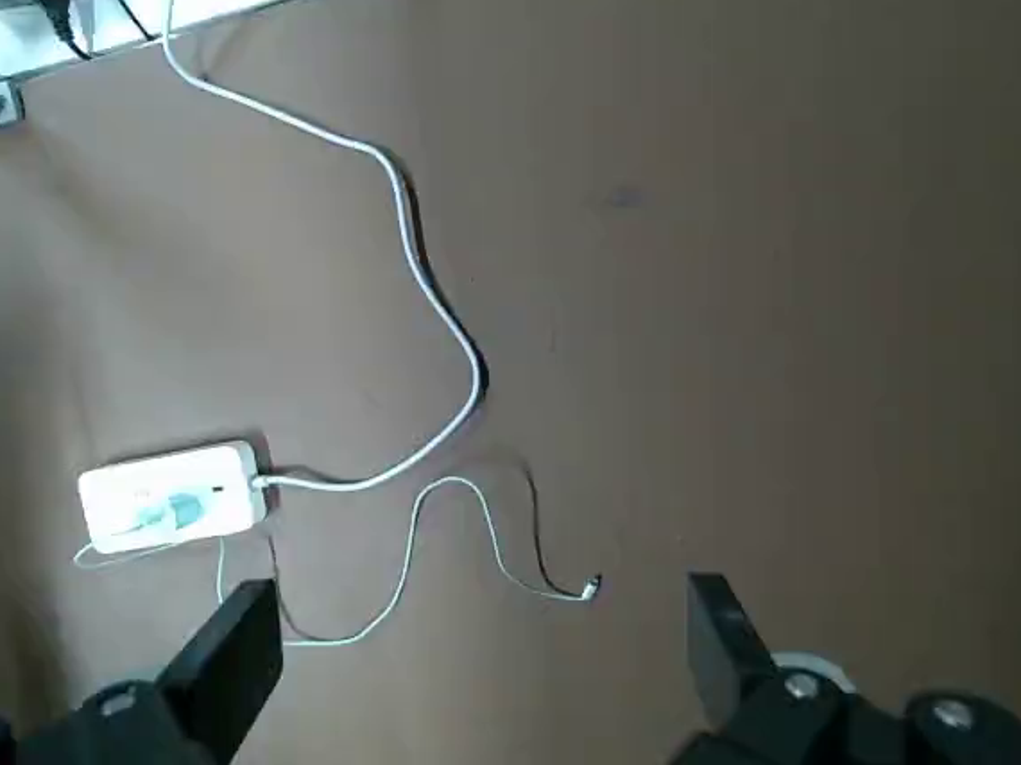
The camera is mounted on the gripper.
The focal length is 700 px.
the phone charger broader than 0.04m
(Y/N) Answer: Y
